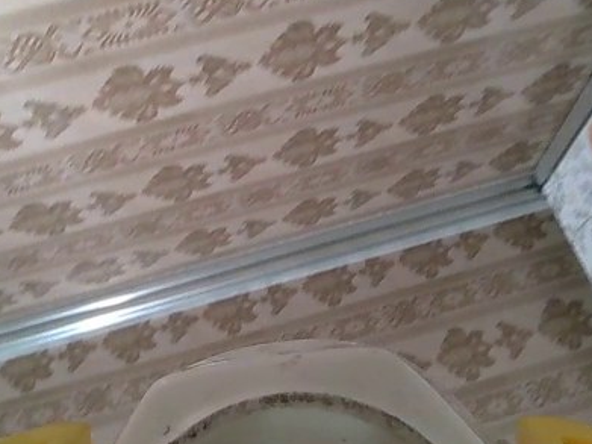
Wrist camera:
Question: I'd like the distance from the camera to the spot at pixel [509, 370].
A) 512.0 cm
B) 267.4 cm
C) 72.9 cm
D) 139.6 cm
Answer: C)

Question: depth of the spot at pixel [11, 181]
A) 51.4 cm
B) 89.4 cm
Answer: A)

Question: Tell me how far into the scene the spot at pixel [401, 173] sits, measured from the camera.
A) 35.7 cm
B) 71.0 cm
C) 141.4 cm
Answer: B)

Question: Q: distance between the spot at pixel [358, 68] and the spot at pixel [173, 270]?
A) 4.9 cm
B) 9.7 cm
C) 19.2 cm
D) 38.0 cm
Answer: D)

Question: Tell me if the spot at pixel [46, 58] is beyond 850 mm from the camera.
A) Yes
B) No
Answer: B)

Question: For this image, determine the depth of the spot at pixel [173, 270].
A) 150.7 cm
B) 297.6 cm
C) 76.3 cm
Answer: C)

